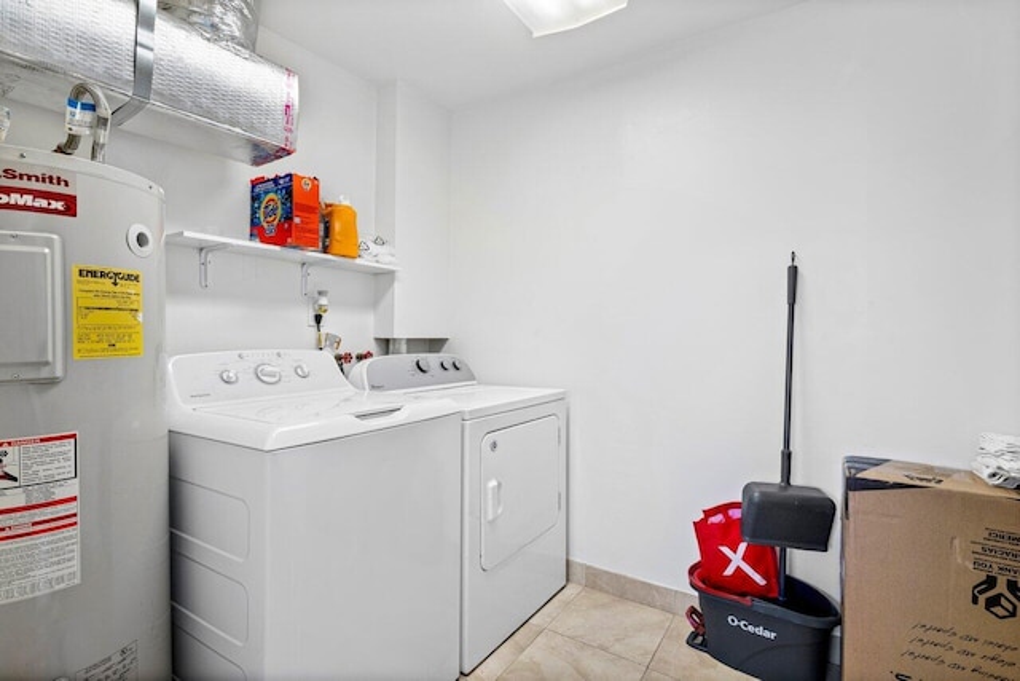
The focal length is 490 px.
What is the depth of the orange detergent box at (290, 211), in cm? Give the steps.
Edges: (286, 173), (286, 247)
Actual span ≈ 29.9 cm
Span in the image = 247 − 173 = 74 px
Distance = focal length × actual span ÷ span in the image = 490 × 29.9 ÷ 74 = 198.0 cm
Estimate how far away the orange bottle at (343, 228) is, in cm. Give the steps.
Edges: (340, 196), (342, 257)
Actual span ≈ 26.9 cm
Span in the image = √((342 − 340)² + (257 − 196)²) = 61 px
Distance = focal length × actual span ÷ span in the image = 490 × 26.9 ÷ 61 = 216.1 cm
